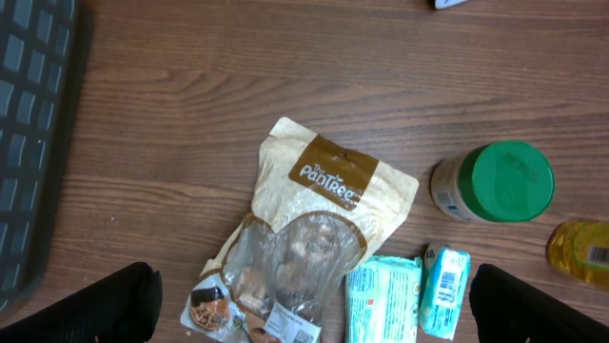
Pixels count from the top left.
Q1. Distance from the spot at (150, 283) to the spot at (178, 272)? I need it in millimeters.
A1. 247 mm

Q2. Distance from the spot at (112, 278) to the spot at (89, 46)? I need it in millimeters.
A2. 365 mm

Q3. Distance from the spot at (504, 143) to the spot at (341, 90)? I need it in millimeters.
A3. 165 mm

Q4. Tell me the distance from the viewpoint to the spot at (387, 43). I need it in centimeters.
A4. 34.4 cm

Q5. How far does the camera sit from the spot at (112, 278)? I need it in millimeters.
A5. 79 mm

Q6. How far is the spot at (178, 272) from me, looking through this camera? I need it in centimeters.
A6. 31.4 cm

